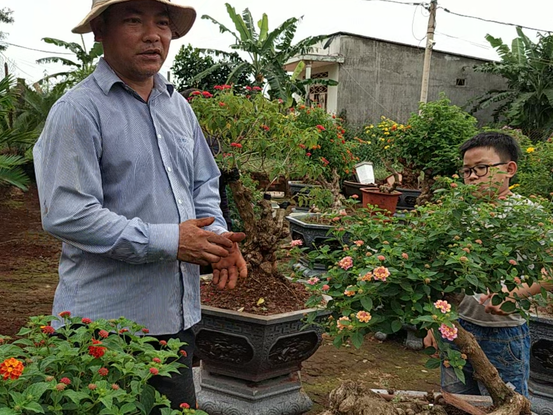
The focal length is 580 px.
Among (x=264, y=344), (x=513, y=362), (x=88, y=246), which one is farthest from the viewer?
(x=264, y=344)

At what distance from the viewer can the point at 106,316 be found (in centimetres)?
177

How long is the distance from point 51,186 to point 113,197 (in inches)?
8.1

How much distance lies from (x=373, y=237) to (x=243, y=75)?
550 inches

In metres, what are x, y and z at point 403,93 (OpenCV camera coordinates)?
(3.99, -3.59, 18.18)

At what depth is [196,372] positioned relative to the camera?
10.8ft

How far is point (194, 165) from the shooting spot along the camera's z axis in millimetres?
2147

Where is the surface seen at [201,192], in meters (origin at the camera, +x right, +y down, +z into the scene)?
(-0.28, -0.06, 2.14)

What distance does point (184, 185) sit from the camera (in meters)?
1.97

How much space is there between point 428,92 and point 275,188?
340 inches

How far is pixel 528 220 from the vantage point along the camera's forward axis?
1.95m

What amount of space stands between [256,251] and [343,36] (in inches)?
590

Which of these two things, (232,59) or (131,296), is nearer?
(131,296)

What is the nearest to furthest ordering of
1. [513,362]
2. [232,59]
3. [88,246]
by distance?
[88,246] < [513,362] < [232,59]

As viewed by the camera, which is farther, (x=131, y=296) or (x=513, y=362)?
(x=513, y=362)

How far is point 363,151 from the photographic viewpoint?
1319 cm

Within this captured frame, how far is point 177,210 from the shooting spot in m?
1.89

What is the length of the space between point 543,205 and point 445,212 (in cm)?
56

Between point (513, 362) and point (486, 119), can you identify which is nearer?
point (513, 362)

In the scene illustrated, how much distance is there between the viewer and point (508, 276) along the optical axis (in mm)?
1817

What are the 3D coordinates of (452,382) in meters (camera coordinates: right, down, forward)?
(0.77, 0.76, 2.53)

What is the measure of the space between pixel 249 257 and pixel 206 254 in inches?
60.5

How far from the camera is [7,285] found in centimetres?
524
